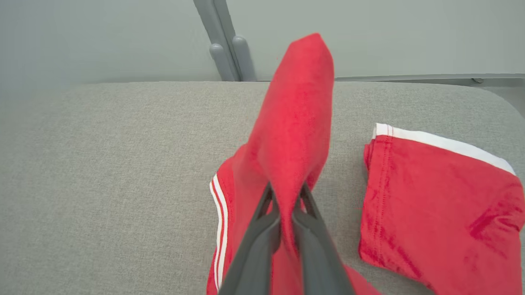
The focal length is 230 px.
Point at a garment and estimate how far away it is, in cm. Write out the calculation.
Pixel: (445, 210)
Endpoints: (362, 216), (523, 225)
Size in the image = sqrt((523 - 362)^2 + (225 - 216)^2) = 161 px
True size ≈ 13.4 cm
Distance from the camera = focal length * true size / size in the image = 230 * 13.4 / 161 = 19.1 cm
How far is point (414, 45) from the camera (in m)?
0.56
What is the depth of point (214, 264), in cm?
23.8
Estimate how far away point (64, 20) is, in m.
0.53
